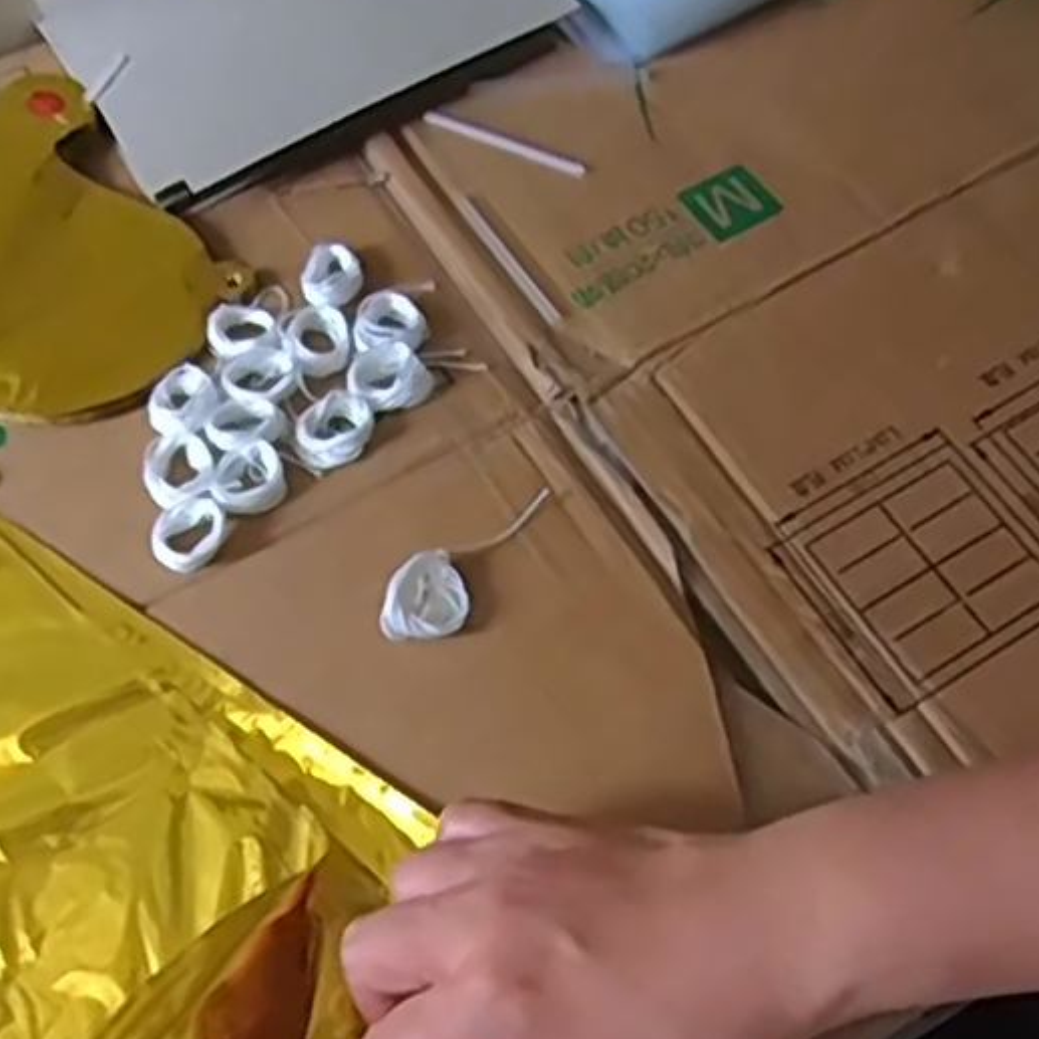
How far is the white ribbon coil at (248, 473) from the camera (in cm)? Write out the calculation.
Edge pixels: (209, 483), (288, 483)
Physical size ≈ 2.9 cm
Apparent size = 288 - 209 = 79 px
Focal length ≈ 1260 px
Distance = focal length * physical size / apparent size = 1260 * 2.9 / 79 = 46.3 cm
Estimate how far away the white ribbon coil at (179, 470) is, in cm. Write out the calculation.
Edge pixels: (174, 432), (174, 506)
Physical size ≈ 2.8 cm
Apparent size = 506 - 432 = 74 px
Distance = focal length * physical size / apparent size = 1260 * 2.8 / 74 = 47.7 cm
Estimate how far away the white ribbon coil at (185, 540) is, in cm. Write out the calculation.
Edge pixels: (150, 533), (231, 533)
Physical size ≈ 2.9 cm
Apparent size = 231 - 150 = 81 px
Distance = focal length * physical size / apparent size = 1260 * 2.9 / 81 = 45.1 cm
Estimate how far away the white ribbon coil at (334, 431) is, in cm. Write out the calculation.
Edge pixels: (334, 389), (334, 470)
Physical size ≈ 3.1 cm
Apparent size = 470 - 389 = 81 px
Distance = focal length * physical size / apparent size = 1260 * 3.1 / 81 = 48.2 cm
